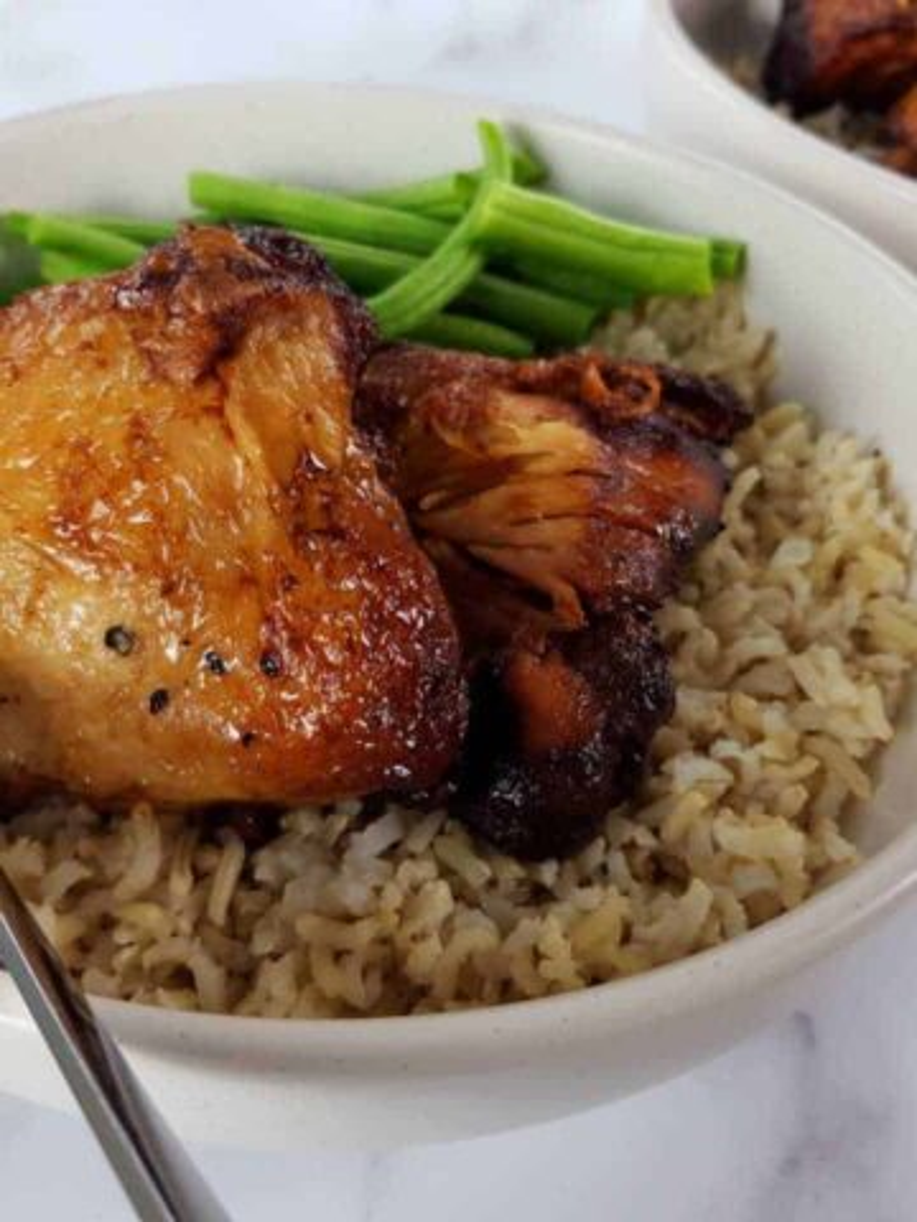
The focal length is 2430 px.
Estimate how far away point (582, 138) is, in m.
0.47
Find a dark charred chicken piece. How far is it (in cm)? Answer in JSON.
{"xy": [551, 561], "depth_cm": 36.8}
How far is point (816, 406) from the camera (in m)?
0.44
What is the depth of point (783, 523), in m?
0.42
